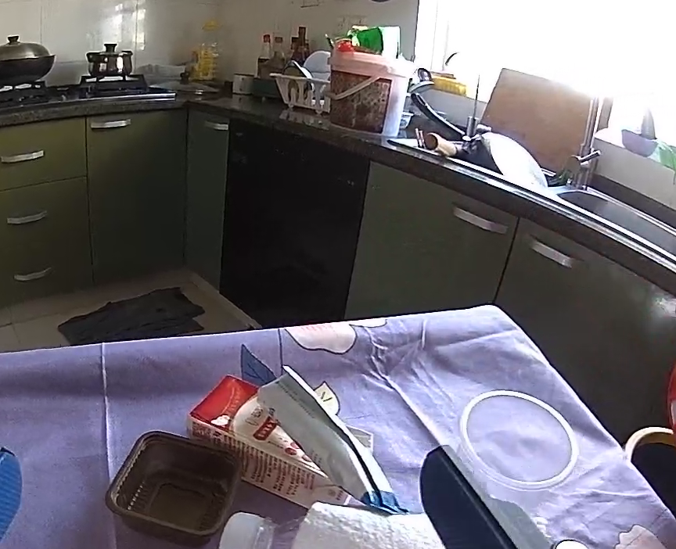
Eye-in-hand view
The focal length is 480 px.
<question>I'd like the distance from the camera to the table at (37, 400). [m] A rough figure will do.</question>
<answer>0.3 m.</answer>
<question>Where along the depth axis is the dark square plastic tray at (172, 485), counting from the camera? [m] A rough figure will do.</question>
<answer>0.3 m.</answer>
<question>Does the camera see the spot at (122, 486) at a greater distance than the spot at (267, 281)?</question>
<answer>No.</answer>
<question>the spot at (37, 288) further than 3 m from cam</question>
<answer>No.</answer>
